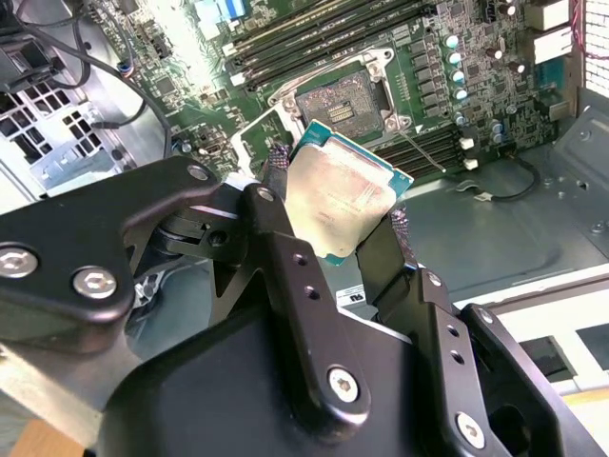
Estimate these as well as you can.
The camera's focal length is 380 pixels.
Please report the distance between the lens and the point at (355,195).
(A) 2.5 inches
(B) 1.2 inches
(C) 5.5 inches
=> (C) 5.5 inches
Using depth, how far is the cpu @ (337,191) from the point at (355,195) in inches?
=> 0.3 inches.
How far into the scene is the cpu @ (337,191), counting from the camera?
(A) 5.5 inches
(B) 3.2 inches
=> (A) 5.5 inches
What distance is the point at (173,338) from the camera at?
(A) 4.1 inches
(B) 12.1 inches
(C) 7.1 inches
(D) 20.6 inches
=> (B) 12.1 inches
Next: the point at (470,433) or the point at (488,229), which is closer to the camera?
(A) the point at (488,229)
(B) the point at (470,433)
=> (B) the point at (470,433)
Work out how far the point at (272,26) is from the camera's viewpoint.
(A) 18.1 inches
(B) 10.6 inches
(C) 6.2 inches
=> (B) 10.6 inches
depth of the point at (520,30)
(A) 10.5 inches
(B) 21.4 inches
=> (A) 10.5 inches
